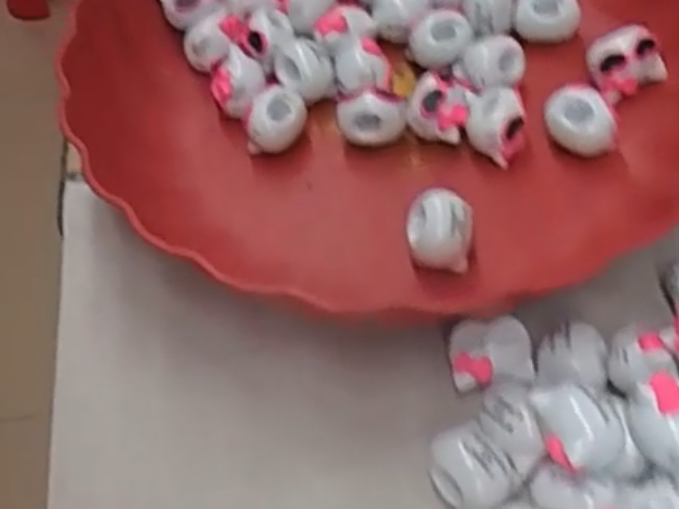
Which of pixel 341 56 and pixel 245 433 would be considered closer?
pixel 245 433

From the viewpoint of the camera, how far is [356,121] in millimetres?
333

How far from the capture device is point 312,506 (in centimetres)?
27.3

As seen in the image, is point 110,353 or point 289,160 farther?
point 289,160

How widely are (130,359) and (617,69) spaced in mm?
209

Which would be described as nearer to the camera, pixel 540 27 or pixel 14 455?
pixel 540 27

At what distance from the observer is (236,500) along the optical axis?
0.277 metres

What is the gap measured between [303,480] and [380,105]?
14.0 centimetres

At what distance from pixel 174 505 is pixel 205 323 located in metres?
0.064

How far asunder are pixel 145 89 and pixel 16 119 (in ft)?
5.753

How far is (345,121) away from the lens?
13.16 inches

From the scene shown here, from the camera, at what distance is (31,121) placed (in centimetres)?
193.8

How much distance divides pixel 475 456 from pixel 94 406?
0.129 meters

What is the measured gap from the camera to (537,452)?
10.24 inches

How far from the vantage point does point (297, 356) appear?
0.301 meters

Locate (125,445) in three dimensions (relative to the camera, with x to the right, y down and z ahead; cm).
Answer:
(-7.1, 6.3, 29.0)

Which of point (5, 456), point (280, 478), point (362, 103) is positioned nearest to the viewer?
point (280, 478)

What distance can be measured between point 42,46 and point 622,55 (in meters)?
1.579

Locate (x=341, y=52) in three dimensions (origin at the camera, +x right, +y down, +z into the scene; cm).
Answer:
(0.1, -8.1, 35.2)

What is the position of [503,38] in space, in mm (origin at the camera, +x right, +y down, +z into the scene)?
(63, -84, 345)

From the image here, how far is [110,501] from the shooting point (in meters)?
0.278

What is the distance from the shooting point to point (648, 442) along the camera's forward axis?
243 millimetres

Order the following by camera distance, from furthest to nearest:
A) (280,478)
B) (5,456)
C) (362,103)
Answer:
(5,456)
(362,103)
(280,478)
